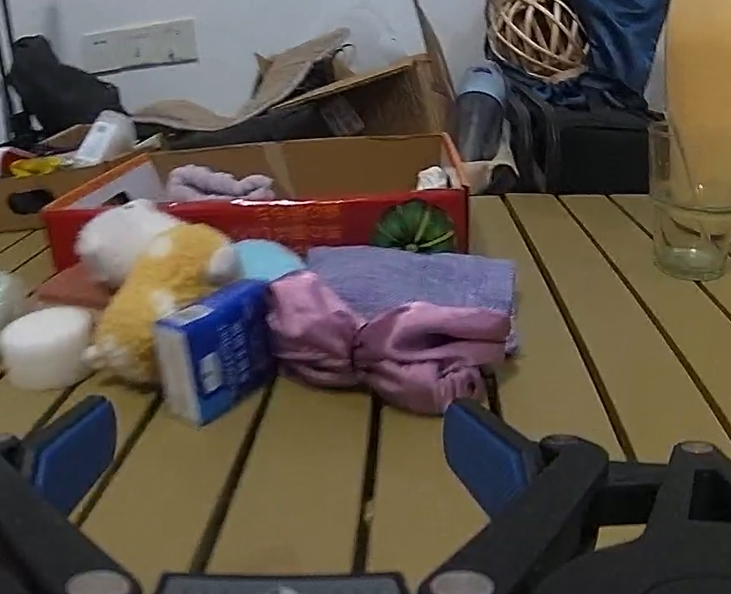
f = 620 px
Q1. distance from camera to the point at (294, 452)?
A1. Depth: 280 millimeters.

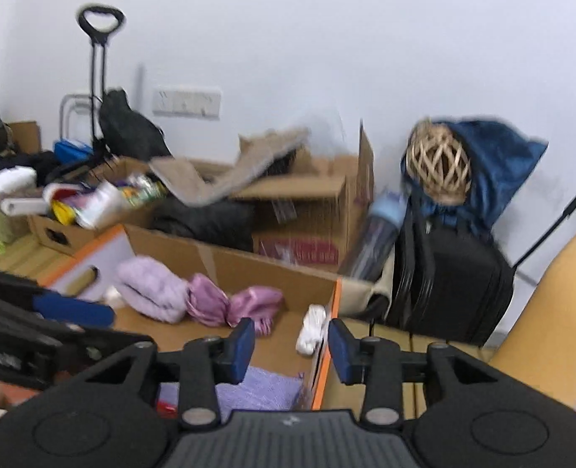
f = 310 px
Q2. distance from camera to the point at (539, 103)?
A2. Depth: 661 millimeters.

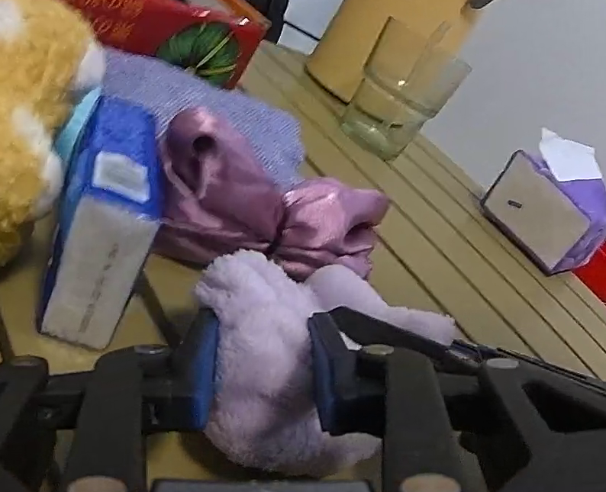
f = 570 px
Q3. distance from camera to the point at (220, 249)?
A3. Depth: 220 millimeters.

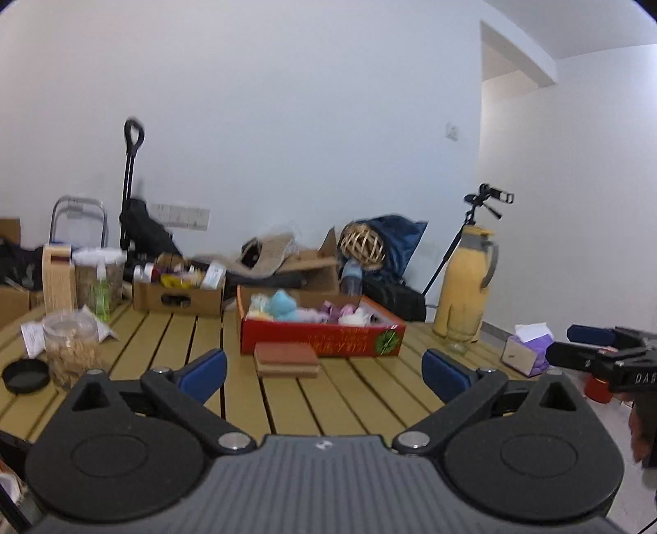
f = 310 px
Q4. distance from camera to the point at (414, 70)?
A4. Depth: 1341 millimeters.

